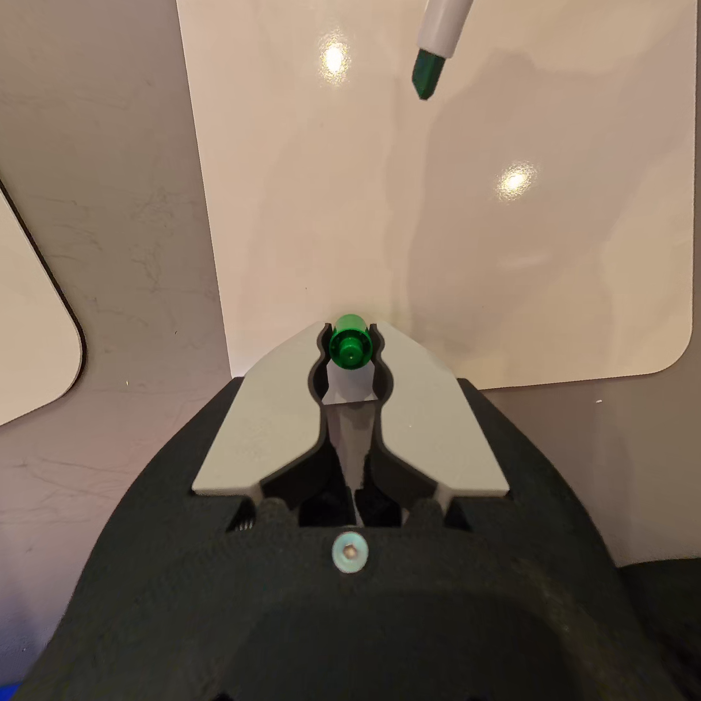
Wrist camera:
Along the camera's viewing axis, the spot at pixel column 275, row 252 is 144 mm out.
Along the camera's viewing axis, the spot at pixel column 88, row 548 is 161 mm out.
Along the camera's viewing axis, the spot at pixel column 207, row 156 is 140 mm out.
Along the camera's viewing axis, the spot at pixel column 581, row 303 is 145 mm out.
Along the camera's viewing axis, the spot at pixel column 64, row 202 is 143 mm out.
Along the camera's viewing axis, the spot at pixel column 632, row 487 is 154 mm out.
